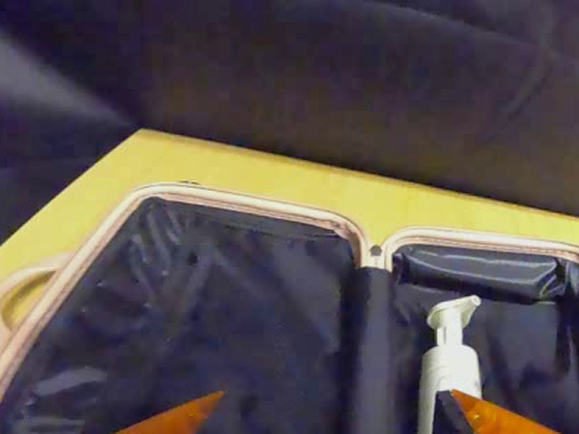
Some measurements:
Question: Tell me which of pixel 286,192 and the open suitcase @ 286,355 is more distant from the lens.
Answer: pixel 286,192

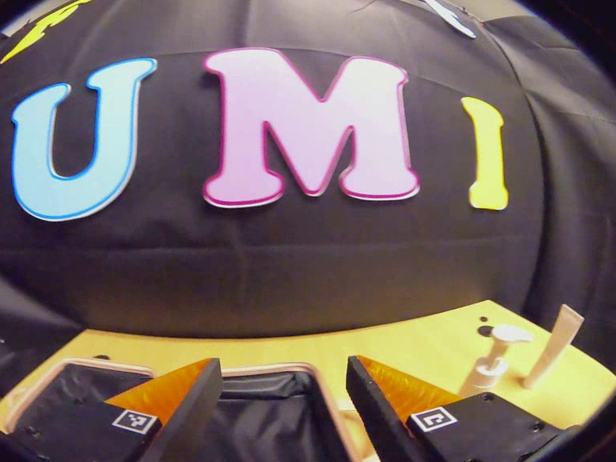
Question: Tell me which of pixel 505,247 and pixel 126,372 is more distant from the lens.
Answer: pixel 505,247

